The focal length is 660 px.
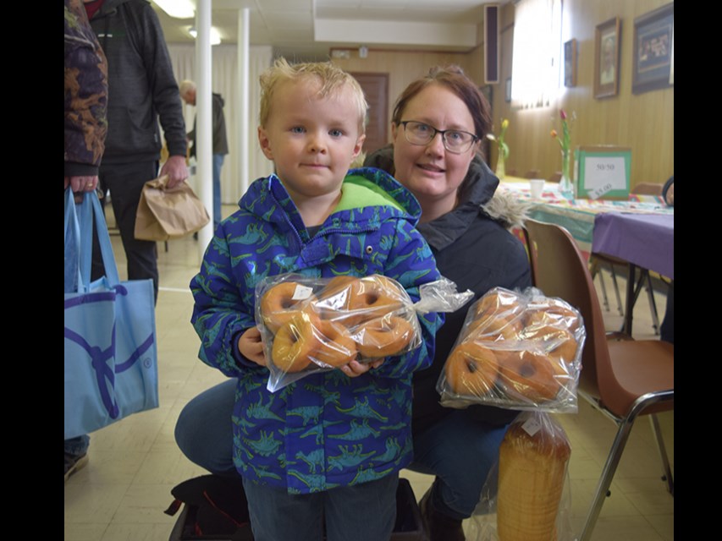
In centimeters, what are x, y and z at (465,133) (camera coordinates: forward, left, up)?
(147, -23, 31)

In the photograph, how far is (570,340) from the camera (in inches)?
42.9

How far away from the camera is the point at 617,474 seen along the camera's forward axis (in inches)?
83.9

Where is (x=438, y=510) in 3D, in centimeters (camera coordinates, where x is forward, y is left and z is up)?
(149, -17, -54)

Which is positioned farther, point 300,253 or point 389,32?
point 389,32

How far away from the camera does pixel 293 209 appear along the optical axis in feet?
3.75

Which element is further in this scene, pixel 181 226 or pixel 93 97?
pixel 181 226

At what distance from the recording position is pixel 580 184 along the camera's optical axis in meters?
3.16

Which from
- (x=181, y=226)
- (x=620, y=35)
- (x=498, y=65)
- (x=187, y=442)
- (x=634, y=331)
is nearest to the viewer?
(x=187, y=442)

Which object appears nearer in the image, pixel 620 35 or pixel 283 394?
pixel 283 394

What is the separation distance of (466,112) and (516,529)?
2.87 feet

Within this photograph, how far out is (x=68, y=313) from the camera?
1.61m

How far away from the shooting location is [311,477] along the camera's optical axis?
1.10 metres

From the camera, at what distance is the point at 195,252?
6505mm

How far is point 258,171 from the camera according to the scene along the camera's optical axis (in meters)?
12.3

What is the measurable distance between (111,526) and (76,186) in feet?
3.07

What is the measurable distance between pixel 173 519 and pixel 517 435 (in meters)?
1.14

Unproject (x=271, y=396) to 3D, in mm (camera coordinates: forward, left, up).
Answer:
(1132, 154, -216)

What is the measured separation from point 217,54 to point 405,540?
461 inches

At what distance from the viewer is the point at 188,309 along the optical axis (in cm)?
422

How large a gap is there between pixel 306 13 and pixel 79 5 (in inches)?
288

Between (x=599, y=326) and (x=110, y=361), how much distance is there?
3.98 ft

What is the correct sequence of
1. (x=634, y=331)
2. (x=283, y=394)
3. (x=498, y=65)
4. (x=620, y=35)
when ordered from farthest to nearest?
(x=498, y=65)
(x=620, y=35)
(x=634, y=331)
(x=283, y=394)
